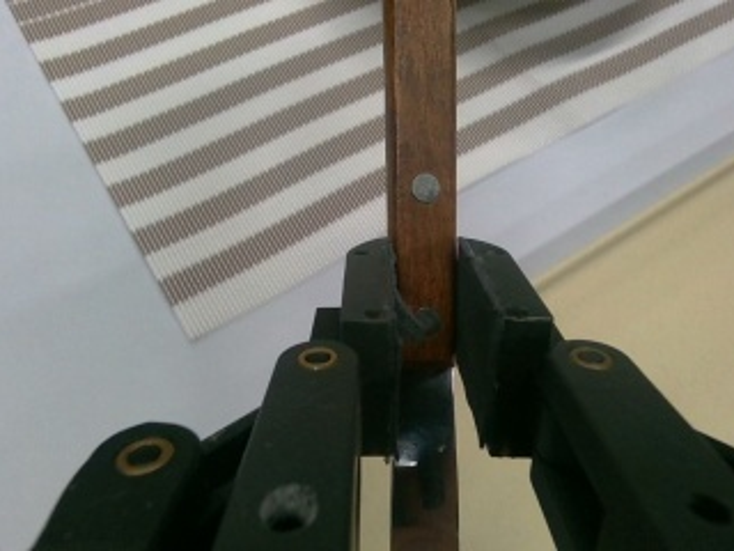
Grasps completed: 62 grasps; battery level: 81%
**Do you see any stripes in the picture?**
Yes, there are stripes in view.

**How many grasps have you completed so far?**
You have completed 62 grasps so far.

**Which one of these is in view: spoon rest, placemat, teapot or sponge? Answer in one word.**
Placemat

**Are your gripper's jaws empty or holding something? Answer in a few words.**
Holding something

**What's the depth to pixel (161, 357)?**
Depth: 7.0 inches.

